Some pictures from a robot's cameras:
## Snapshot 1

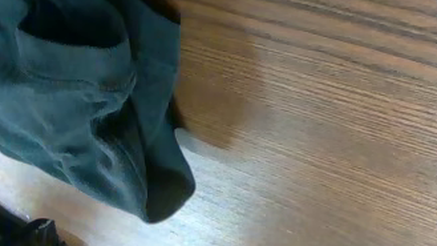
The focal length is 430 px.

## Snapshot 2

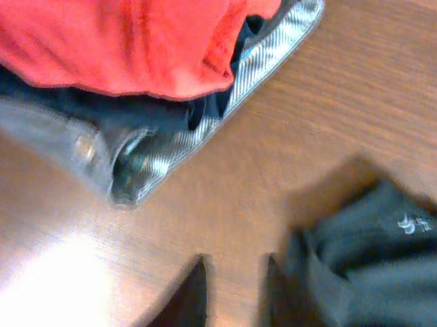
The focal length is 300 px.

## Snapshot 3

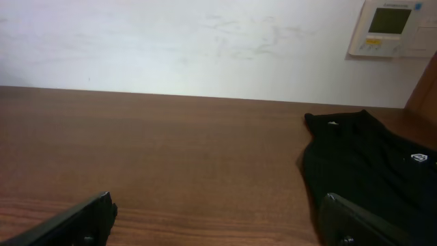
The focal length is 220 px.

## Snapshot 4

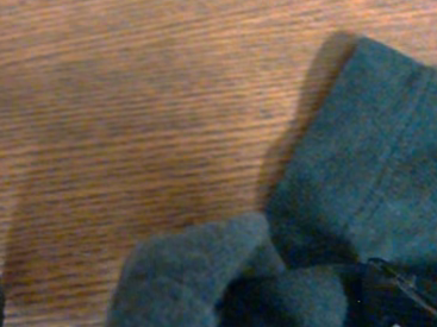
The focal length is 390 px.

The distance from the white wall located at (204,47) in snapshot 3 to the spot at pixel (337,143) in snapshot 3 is 38cm.
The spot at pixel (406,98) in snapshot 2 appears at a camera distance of 20cm.
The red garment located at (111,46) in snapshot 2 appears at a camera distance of 15cm.
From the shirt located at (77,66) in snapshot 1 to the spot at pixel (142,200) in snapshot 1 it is 8cm.
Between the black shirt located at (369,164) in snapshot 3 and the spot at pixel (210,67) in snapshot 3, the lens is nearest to the black shirt located at (369,164) in snapshot 3.
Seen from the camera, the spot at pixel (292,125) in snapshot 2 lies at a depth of 22cm.
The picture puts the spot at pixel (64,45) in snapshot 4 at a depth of 10cm.
